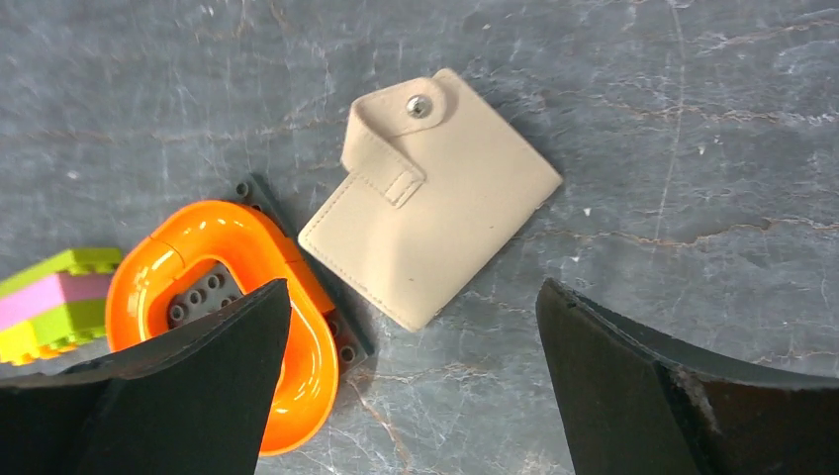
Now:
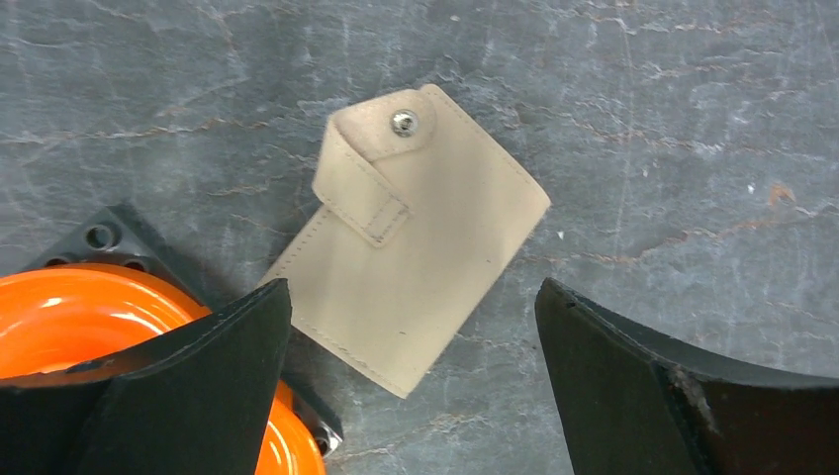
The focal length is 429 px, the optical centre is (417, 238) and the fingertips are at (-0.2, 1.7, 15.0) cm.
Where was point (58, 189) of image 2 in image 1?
[235, 164]
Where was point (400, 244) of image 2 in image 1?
[412, 207]
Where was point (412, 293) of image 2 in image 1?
[421, 247]
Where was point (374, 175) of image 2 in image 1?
[389, 150]
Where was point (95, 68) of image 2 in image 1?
[258, 95]
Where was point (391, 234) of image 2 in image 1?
[404, 198]
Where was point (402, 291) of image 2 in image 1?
[413, 245]
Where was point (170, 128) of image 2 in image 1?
[290, 126]
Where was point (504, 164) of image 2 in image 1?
[510, 139]
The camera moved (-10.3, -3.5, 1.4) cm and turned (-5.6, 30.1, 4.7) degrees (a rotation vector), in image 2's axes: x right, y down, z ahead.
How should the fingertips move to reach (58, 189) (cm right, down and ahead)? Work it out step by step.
Match in image 1: (235, 164)
Lens distortion: small
Without the rotation = (235, 164) rotated by (5.6, -30.1, -4.7) degrees = (-181, 102)
Disparity in x = -181 - 58 = -239 px
Pixels from centre = -181 - 417 = -598 px
Depth = (focal length * move right - pixels from centre * move ahead) / disparity = (429 * (-10.3) - (-598) * 1.4) / (-239) = (-4418.7 - (-837.2)) / (-239) = -3581.5 / (-239) = 15.0 cm
Right of the camera: about -12.7 cm
Down from the camera: about -1.8 cm
From the fingertips = (right, down, depth) - fingertips = (-12.7, -1.8, 15.0) - (-0.2, 1.7, 15.0) = (-12.5, -3.5, 0.0) cm
Would closing now pinch that exact spot? no
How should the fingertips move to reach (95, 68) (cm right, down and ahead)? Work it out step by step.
Match in image 1: (258, 95)
Lens distortion: small
Without the rotation = (258, 95) rotated by (5.6, -30.1, -4.7) degrees = (-148, -7)
Disparity in x = -148 - 95 = -243 px
Pixels from centre = -148 - 417 = -565 px
Depth = (focal length * move right - pixels from centre * move ahead) / disparity = (429 * (-10.3) - (-565) * 1.4) / (-243) = (-4418.7 - (-791)) / (-243) = -3627.7 / (-243) = 14.9 cm
Right of the camera: about -11.3 cm
Down from the camera: about -6.0 cm
From the fingertips = (right, down, depth) - fingertips = (-11.3, -6.0, 14.9) - (-0.2, 1.7, 15.0) = (-11.1, -7.7, -0.1) cm
Would closing now pinch that exact spot? no
